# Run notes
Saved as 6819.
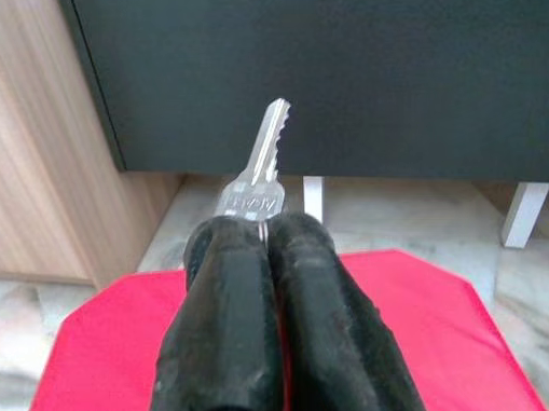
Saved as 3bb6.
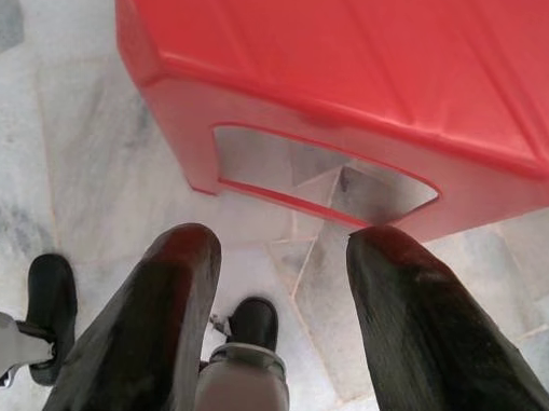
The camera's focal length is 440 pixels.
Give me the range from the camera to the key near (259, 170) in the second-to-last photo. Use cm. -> 12.2 cm
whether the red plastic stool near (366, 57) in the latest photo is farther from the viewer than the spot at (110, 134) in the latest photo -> no
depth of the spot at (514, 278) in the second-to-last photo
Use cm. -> 82.9 cm
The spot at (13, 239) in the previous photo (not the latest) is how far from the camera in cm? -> 72.1 cm
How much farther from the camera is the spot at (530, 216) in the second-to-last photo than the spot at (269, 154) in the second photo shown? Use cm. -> 19.8 cm
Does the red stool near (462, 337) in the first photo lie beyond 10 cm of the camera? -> yes
